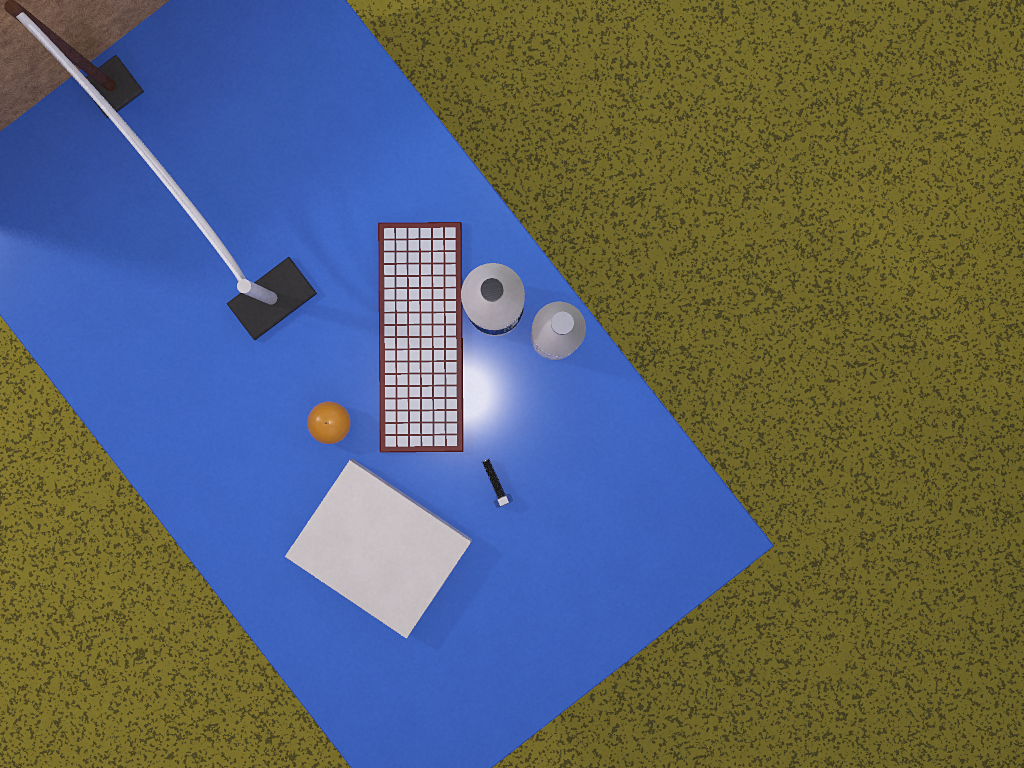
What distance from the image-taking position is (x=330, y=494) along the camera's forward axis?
188.8 cm

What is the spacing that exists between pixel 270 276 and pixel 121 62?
409 millimetres

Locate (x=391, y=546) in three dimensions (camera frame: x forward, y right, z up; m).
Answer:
(1.886, -0.184, -0.248)

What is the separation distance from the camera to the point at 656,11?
2587 millimetres

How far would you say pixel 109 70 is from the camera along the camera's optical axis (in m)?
1.92

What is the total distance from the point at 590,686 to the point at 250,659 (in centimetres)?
92.9

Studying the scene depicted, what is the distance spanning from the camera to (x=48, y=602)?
256.5cm

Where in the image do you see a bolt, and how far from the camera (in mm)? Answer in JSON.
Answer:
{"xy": [496, 485], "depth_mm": 1911}

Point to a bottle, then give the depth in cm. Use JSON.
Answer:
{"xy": [493, 299], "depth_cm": 162.1}

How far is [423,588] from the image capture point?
1885 millimetres

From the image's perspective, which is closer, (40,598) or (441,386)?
(441,386)

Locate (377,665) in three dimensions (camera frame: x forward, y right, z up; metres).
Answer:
(1.923, -0.210, -0.439)

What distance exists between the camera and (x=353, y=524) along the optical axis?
1.89 metres

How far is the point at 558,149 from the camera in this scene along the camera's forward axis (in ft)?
8.47

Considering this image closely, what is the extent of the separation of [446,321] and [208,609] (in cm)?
101.1

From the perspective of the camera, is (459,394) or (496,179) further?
(496,179)

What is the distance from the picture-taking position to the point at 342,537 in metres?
1.89

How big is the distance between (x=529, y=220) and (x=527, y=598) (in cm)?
94.1
